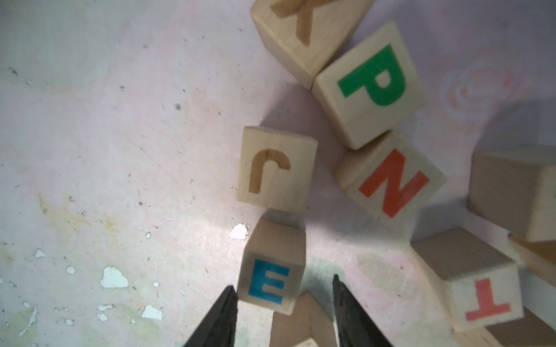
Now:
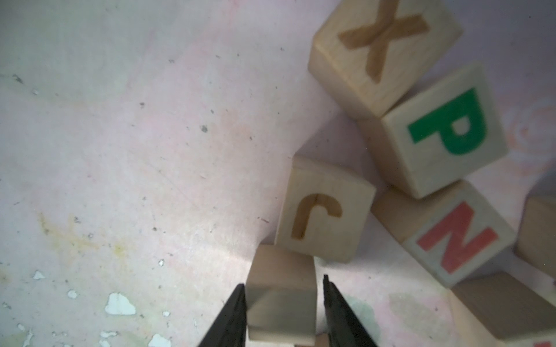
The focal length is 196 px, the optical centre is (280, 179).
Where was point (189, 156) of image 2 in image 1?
[166, 133]
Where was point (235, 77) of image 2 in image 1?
[202, 58]
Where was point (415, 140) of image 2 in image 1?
[345, 95]
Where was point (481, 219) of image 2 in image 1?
[412, 164]
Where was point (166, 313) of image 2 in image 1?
[156, 284]
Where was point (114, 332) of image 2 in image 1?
[110, 305]
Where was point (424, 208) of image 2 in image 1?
[364, 159]
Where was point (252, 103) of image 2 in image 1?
[218, 80]
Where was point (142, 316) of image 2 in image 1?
[134, 288]
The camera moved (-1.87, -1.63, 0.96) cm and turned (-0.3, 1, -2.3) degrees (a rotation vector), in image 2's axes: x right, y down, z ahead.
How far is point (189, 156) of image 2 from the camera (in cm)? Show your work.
Match in image 1: (166, 133)
Lens distortion: small
With the camera's turn undone = (166, 133) rotated by (0.3, -1, 2.3) degrees = (163, 127)
Parallax in y = 127 - 156 = -29 px
Pixels from centre = 127 - 179 = -52 px
Depth = (focal length * move down - pixels from centre * move ahead) / parallax = (196 * (-1.63) - (-52) * 0.96) / (-29) = (-319.48 - (-49.92)) / (-29) = -269.56 / (-29) = 9.3 cm
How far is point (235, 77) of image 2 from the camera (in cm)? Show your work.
Match in image 1: (202, 58)
Lens distortion: small, but non-square pixels can throw off triangulation
Depth by eye ≈ 8.8 cm
